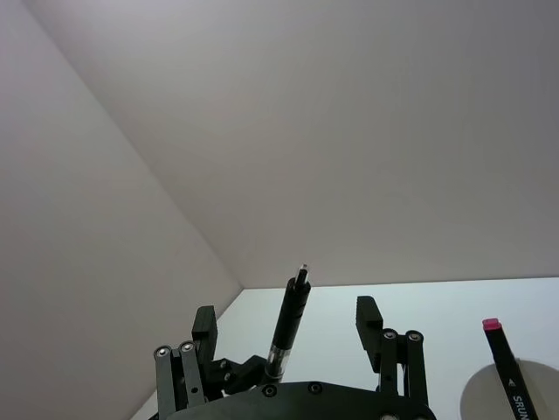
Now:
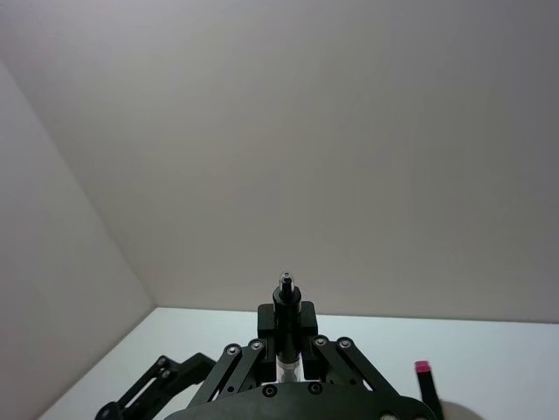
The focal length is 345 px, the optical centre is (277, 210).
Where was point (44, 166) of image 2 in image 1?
[132, 174]
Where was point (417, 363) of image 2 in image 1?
[485, 321]
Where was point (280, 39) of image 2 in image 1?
[312, 11]
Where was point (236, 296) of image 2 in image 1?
[312, 273]
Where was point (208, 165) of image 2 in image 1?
[266, 150]
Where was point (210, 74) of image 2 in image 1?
[252, 62]
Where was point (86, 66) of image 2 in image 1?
[149, 78]
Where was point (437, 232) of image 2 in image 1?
[512, 183]
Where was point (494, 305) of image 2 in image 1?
out of view
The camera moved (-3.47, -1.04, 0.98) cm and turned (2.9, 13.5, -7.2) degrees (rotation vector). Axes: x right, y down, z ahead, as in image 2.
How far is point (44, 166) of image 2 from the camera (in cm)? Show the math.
Match in image 1: (132, 174)
Lens distortion: small
Without the rotation = (132, 174) rotated by (-2.9, -13.5, 7.2) degrees = (31, 162)
Shift in x = 31 − 44 = -13 px
Pixels from centre = 31 − 277 = -246 px
Depth = (focal length × move right − pixels from centre × move ahead) / shift = (345 × (-3.47) − (-246) × 0.98) / (-13) = (-1197.15 − (-241.08)) / (-13) = -956.07 / (-13) = 73.5 cm
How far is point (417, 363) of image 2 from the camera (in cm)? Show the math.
Match in image 1: (485, 321)
Lens distortion: small
Without the rotation = (485, 321) rotated by (-2.9, -13.5, 7.2) degrees = (374, 347)
Shift in x = 374 − 417 = -43 px
Pixels from centre = 374 − 277 = 97 px
Depth = (focal length × move right − pixels from centre × move ahead) / shift = (345 × (-3.47) − 97 × 0.98) / (-43) = (-1197.15 − 95.06) / (-43) = -1292.21 / (-43) = 30.1 cm
